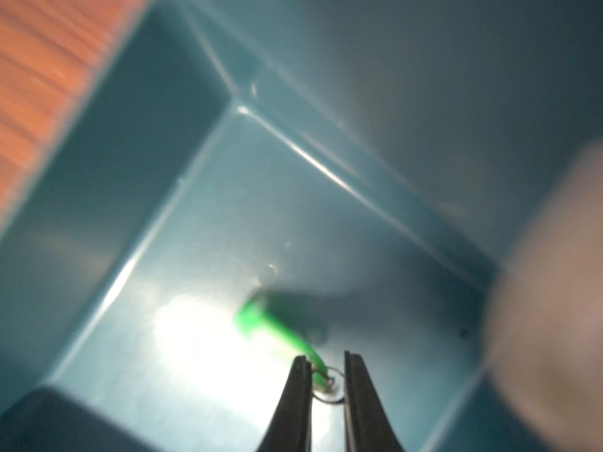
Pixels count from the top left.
1. what depth is the spot at (273, 141) at
Roughly is fine.
139 mm
2. what depth is the spot at (350, 313) at
Roughly is fine.
141 mm
3. Give me the direct distance from the spot at (309, 218) to the spot at (350, 313). Roughly is fine.
55 mm
4. How far back from the lens is the spot at (309, 218)? Roughly is fine.
142 mm
5. Tell me the distance from the viewpoint to the spot at (455, 284). Roughly is fine.
146 mm
6. Compute the depth of the spot at (355, 290) in camera coordinates. Roughly is fine.
142 mm
